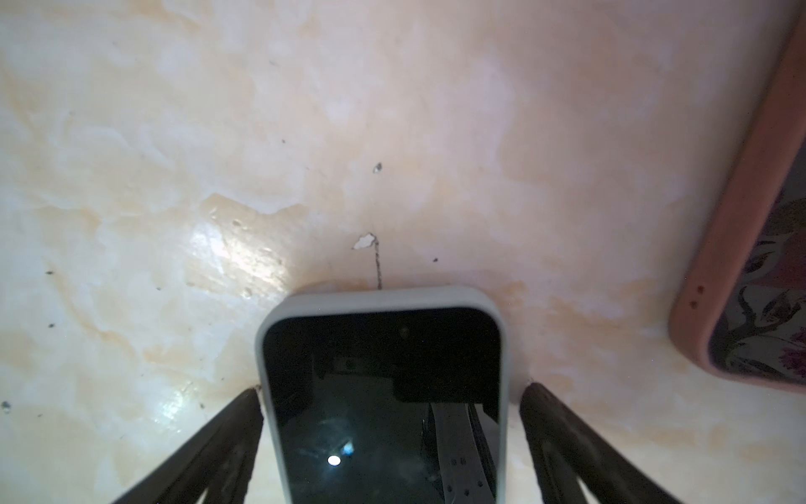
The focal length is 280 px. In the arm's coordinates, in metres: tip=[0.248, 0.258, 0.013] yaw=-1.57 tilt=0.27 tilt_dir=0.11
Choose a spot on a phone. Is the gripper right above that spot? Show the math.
Phone: pixel (384, 368)
Spot straight below the gripper: (388, 400)
Gap right in the picture ≈ 0.000 m
Gap up in the picture ≈ 0.015 m
Picture right, in the arm's axes = (cos(yaw), sin(yaw)) = (cos(-1.57), sin(-1.57)) = (0.001, -1.000)
Picture up, in the arm's axes = (-sin(yaw), cos(yaw)) = (1.000, 0.001)
Move = gap right * picture right + gap up * picture up = 0.000 * (0.001, -1.000) + 0.015 * (1.000, 0.001) = (0.015, 0.000) m
Goal = tip + move = (0.248, 0.258) + (0.015, 0.000) = (0.263, 0.258) m
Length of the move = sqrt(0.015^2 + 0.000^2) = 0.015 m
Lined up (within 0.02 m)? 0.015 < 0.02, so yes
